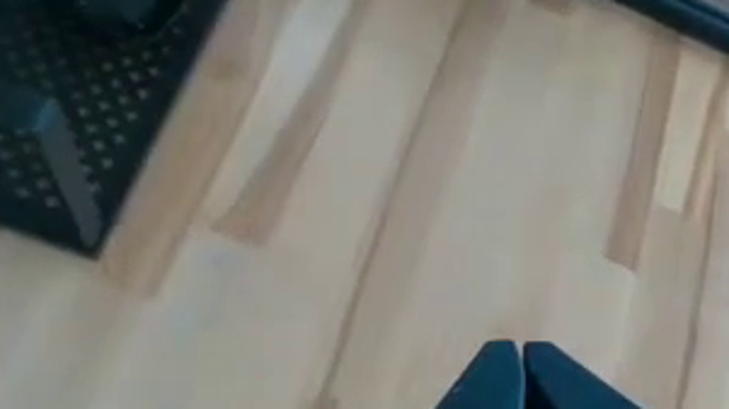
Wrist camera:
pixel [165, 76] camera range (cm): 48.8
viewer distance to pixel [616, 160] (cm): 52.6
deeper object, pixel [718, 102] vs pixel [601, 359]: pixel [718, 102]
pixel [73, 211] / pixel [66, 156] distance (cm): 5.0
